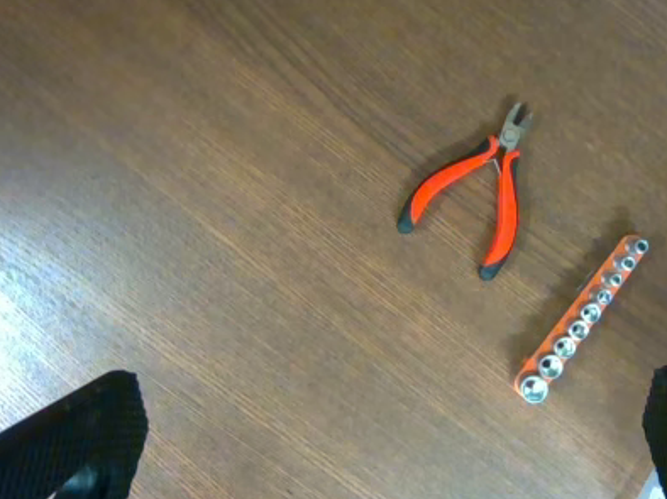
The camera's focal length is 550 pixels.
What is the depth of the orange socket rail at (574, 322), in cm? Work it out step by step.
True span ~ 11.9 cm
Edge pixels: (523, 396), (636, 236)
Span in the image = sqrt((636 - 523)**2 + (396 - 236)**2) = 196 px
Distance from the camera = focal length * true span / span in the image = 550 * 11.9 / 196 = 33.4 cm
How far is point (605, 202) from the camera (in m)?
0.351
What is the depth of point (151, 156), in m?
0.345
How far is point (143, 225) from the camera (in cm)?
34.1
